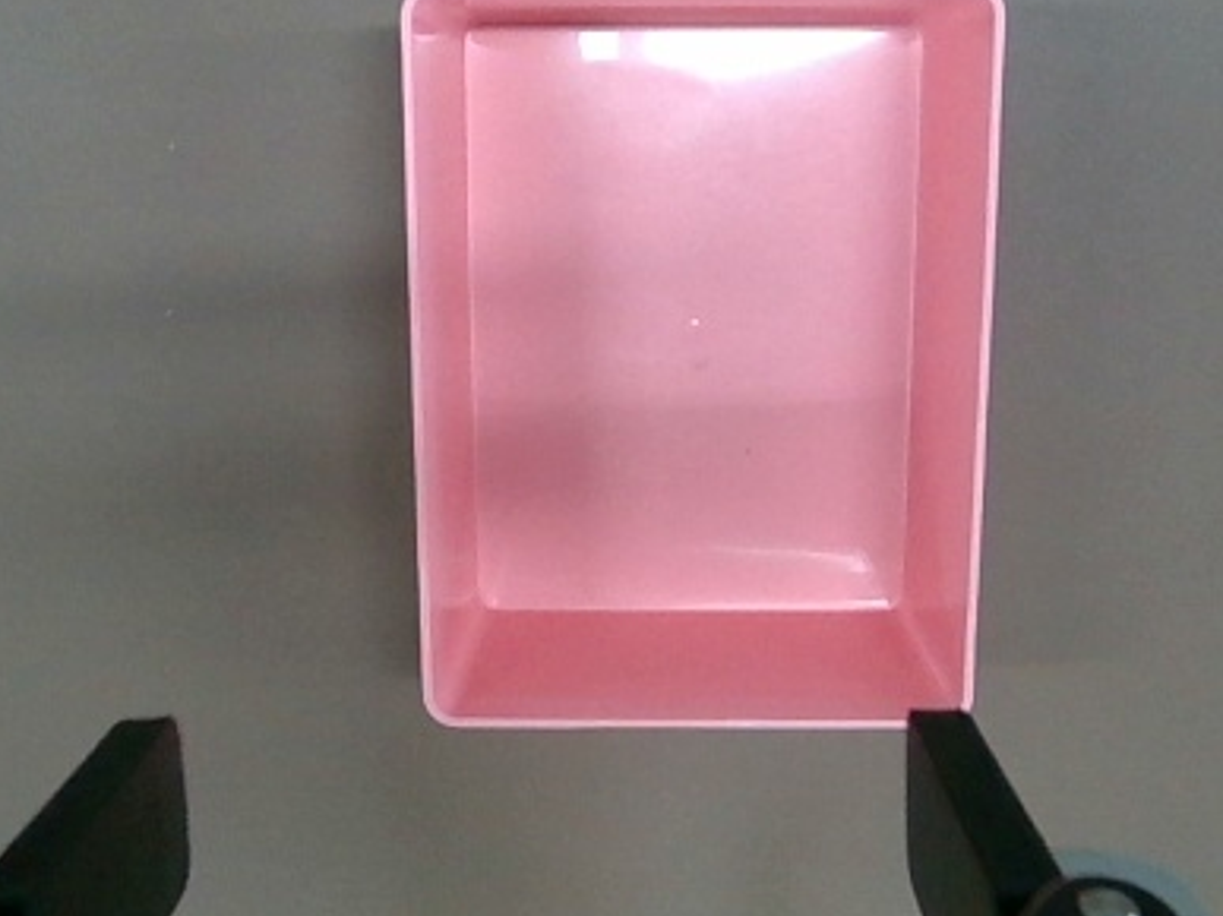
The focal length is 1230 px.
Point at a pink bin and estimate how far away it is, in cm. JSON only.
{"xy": [699, 203], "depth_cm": 59.6}
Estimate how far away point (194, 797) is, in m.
0.657
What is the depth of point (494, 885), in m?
0.663
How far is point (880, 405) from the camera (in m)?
0.611
